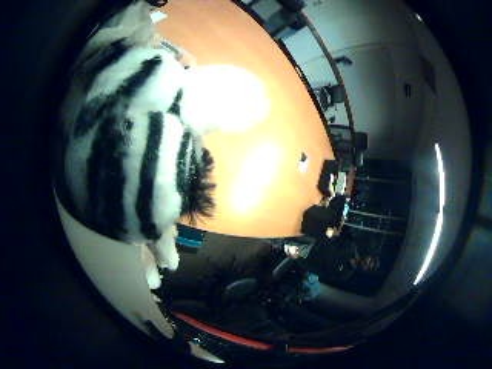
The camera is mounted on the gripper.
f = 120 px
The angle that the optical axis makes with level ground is 53°.
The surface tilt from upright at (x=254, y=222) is 90°.
